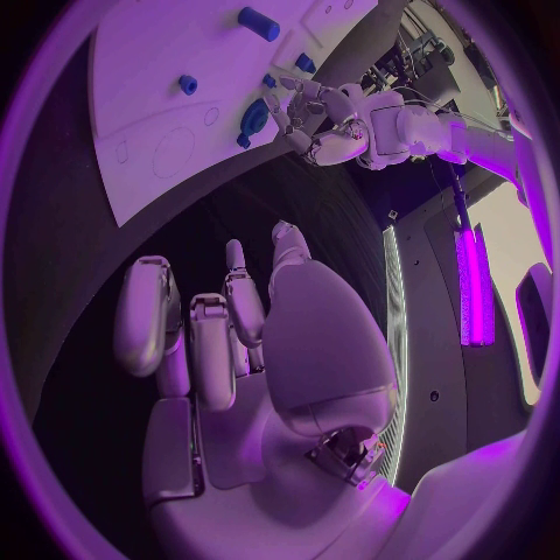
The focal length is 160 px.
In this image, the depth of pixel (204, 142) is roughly 0.20 m.
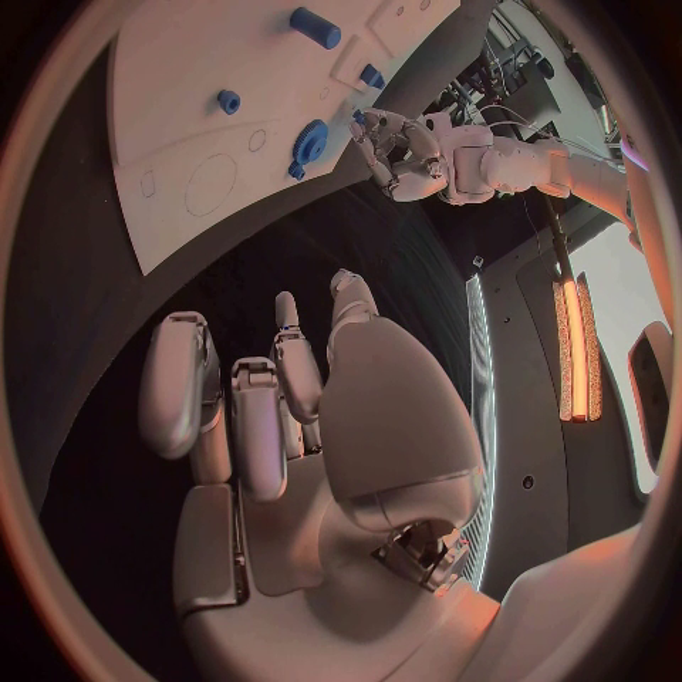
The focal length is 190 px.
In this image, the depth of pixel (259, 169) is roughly 0.21 m.
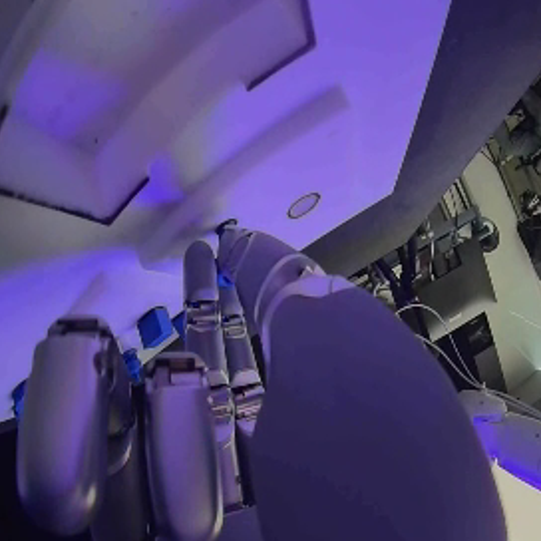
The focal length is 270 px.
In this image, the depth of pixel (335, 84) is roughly 0.09 m.
